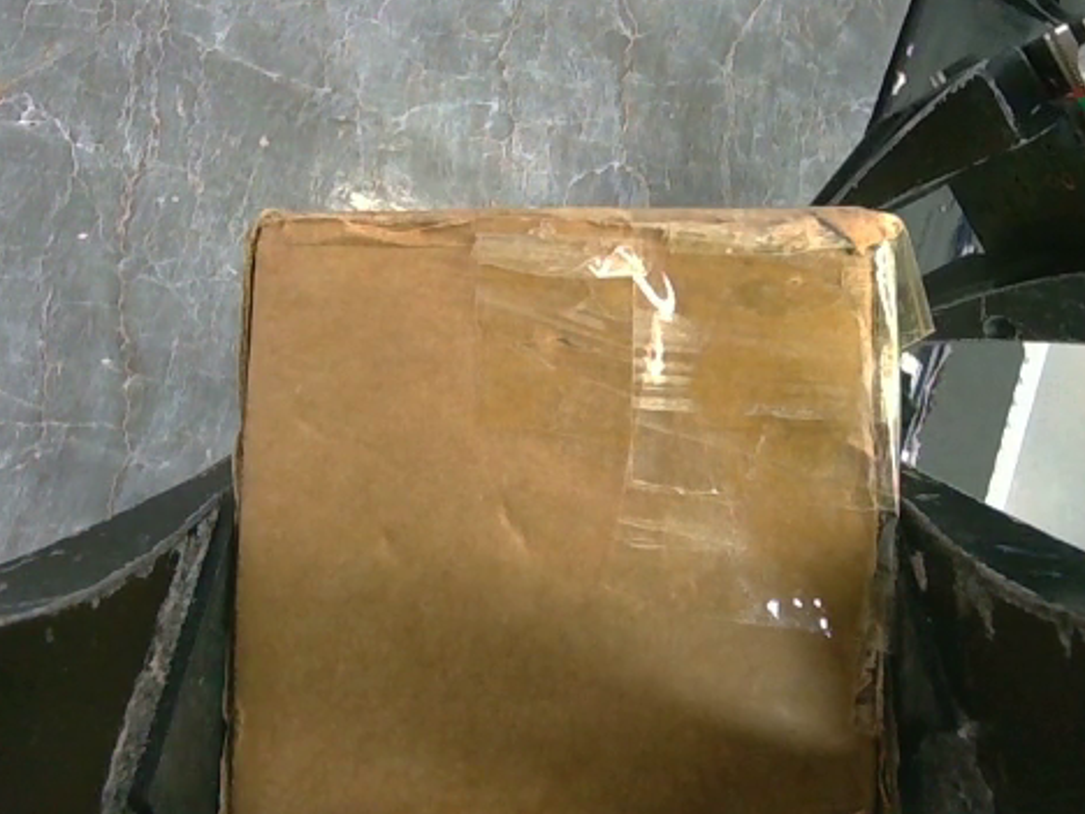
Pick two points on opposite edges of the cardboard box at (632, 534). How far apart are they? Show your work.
Actual size ≈ 6.7 cm
Edge pixels: (242, 534), (886, 534)
Size in the image = 886 - 242 = 644 px
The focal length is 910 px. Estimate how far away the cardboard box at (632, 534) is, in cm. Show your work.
Distance from the camera = focal length × actual size / size in the image = 910 × 6.7 / 644 = 9.5 cm
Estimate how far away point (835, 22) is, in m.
0.400
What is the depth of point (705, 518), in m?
0.094
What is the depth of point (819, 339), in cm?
9.5
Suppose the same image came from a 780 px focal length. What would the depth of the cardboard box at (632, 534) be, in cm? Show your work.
Distance from the camera = focal length × actual size / size in the image = 780 × 6.7 / 644 = 8.1 cm
